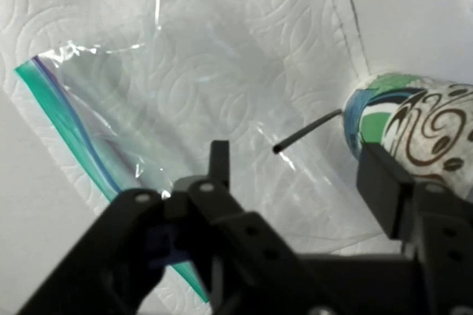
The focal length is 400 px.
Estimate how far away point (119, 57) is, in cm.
21.2
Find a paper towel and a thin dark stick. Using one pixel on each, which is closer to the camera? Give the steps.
Paper towel: at (9, 15), depth ≈ 19.5 cm
Thin dark stick: at (307, 131), depth ≈ 24.9 cm
Depths: 19.5 < 24.9
Closer to the camera: paper towel
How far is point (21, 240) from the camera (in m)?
0.243
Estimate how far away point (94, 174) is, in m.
0.217
